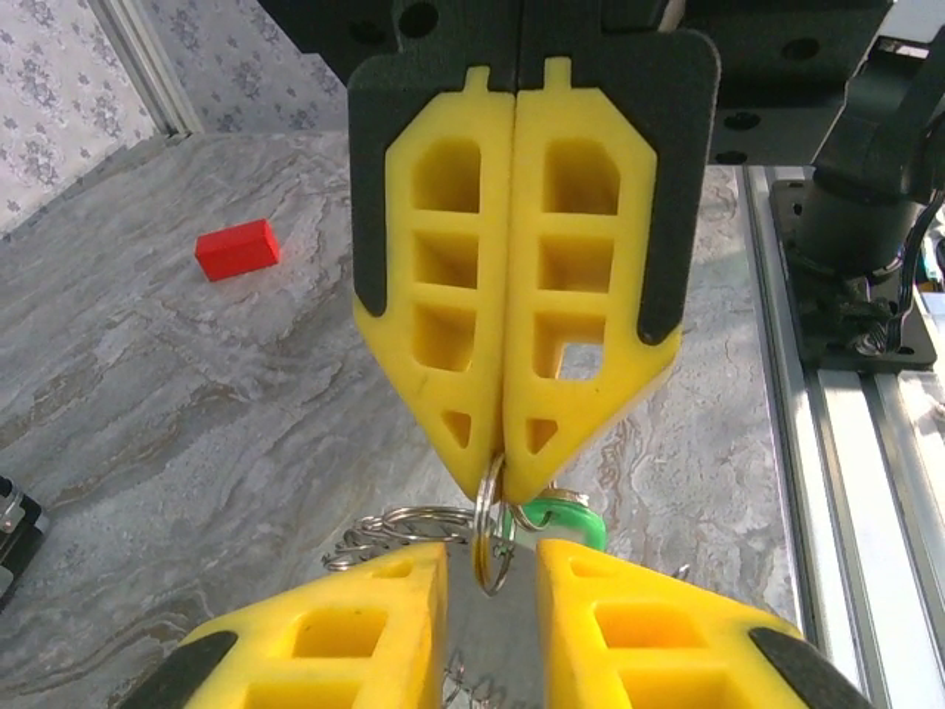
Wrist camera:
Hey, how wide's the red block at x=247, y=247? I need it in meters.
Approximately 0.038 m
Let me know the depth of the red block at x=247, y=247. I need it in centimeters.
Approximately 47.9 cm
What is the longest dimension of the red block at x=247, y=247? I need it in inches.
Approximately 2.5 in
